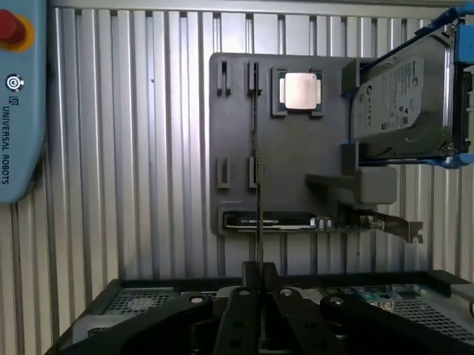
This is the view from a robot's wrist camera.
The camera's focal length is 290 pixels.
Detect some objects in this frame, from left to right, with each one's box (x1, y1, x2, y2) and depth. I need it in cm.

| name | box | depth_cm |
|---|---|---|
| computer chassis | [47, 261, 474, 355] | 9.7 |
| CPU processor | [272, 69, 323, 117] | 33.7 |
| hard drive | [351, 27, 472, 163] | 24.9 |

